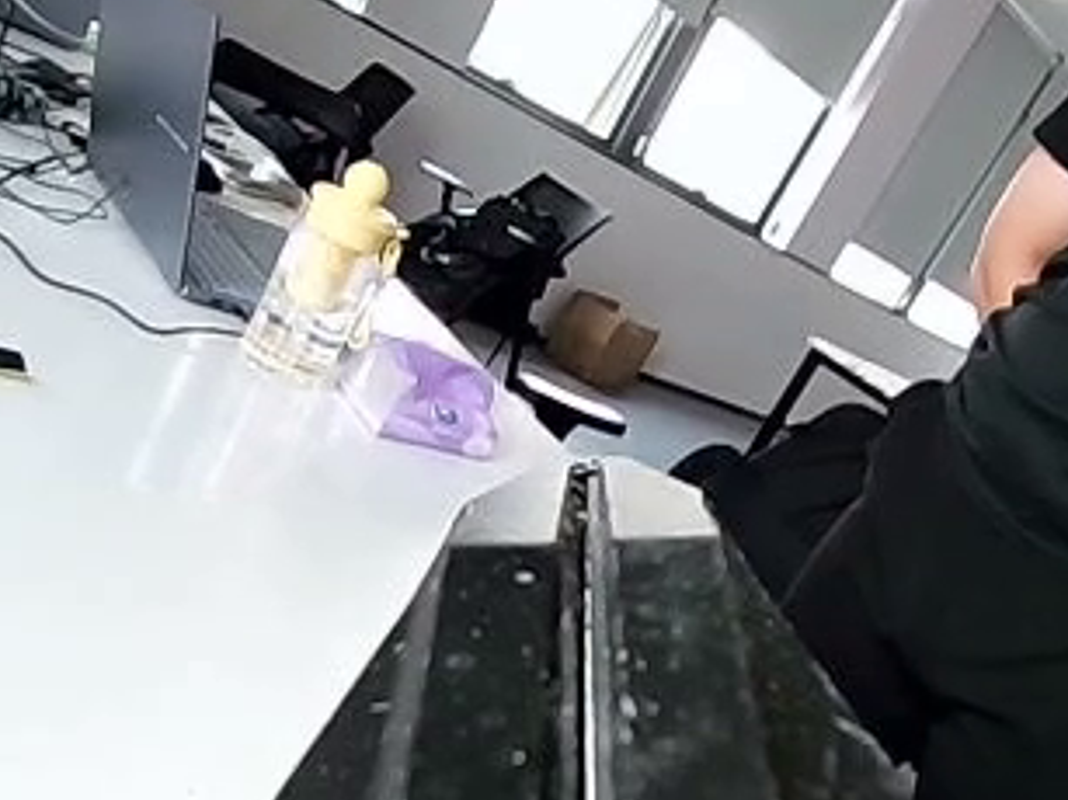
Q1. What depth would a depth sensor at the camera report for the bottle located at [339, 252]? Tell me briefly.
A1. That's 32.9 inches.

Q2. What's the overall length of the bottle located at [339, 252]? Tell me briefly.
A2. 7.1 inches or so.

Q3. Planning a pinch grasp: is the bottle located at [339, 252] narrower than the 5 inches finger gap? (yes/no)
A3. Yes.

